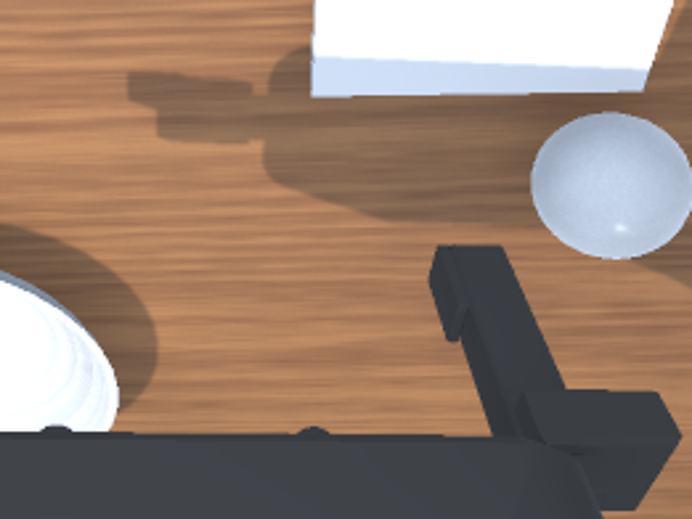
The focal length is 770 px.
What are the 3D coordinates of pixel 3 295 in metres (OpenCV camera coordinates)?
(-0.126, 0.014, 0.273)

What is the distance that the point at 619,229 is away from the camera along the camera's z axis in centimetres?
22.5

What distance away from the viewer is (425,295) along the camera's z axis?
0.302m

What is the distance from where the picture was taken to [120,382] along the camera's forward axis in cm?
32.3

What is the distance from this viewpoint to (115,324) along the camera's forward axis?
297 millimetres

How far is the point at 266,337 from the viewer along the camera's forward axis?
311 millimetres

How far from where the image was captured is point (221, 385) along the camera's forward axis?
1.084 ft

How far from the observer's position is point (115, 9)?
20.1cm

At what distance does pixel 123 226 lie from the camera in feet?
0.856
